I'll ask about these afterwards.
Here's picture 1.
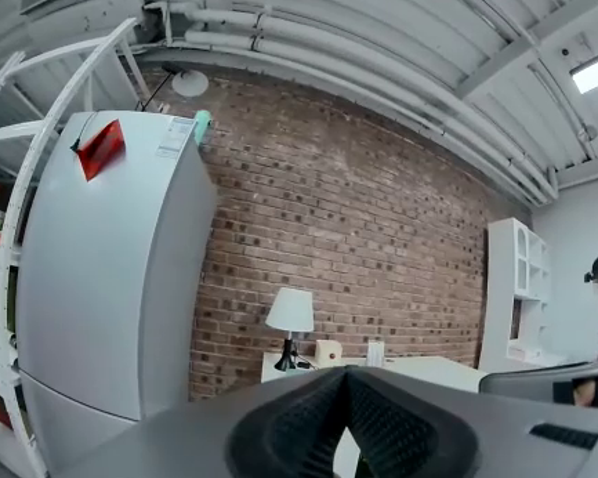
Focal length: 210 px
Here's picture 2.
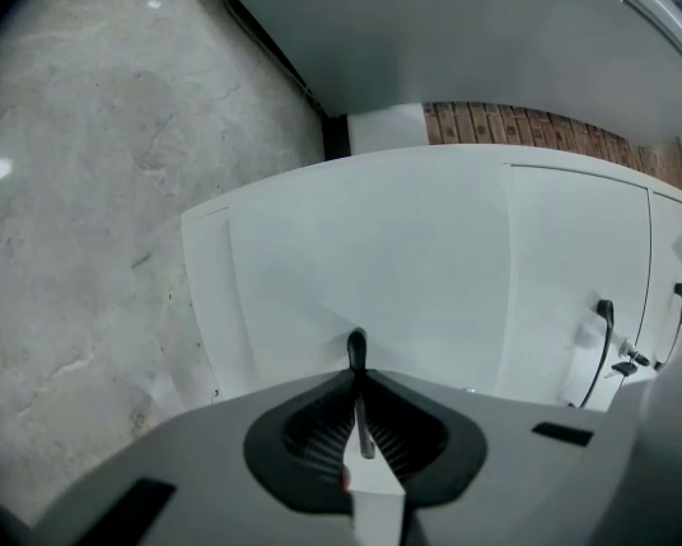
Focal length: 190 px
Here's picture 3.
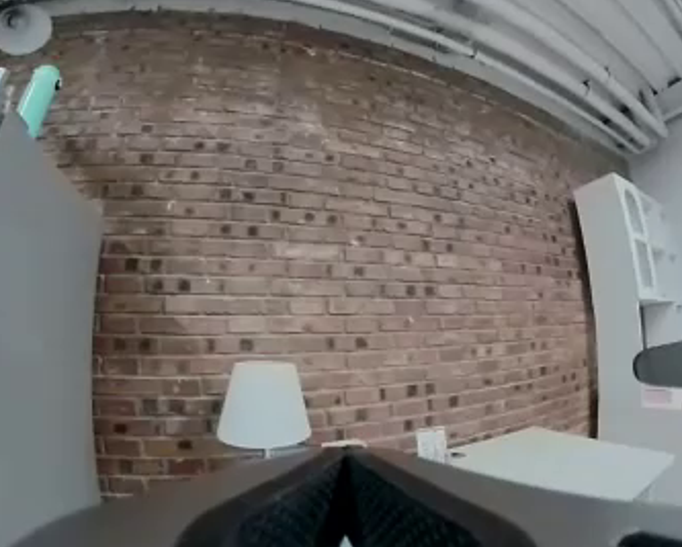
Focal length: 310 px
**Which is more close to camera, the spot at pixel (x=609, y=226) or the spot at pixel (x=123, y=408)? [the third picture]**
The spot at pixel (x=123, y=408) is closer.

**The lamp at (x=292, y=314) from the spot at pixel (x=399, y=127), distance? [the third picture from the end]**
It comes to 1.520 meters.

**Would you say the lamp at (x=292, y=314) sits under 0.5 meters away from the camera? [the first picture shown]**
no

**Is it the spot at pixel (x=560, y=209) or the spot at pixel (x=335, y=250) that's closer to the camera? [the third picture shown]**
The spot at pixel (x=335, y=250) is closer.

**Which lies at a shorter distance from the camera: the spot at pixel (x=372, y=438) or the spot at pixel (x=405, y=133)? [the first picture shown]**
The spot at pixel (x=372, y=438) is in front.

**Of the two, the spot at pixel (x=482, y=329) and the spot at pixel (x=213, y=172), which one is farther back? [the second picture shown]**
The farther one is the spot at pixel (x=213, y=172).

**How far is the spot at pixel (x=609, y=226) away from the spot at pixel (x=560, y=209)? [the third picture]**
Best guess: 0.271 meters.

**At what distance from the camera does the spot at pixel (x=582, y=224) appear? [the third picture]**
Its depth is about 1.335 meters.

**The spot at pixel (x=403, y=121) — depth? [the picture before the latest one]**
0.504 meters or so.

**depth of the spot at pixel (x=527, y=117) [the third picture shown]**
Depth: 1.496 meters.

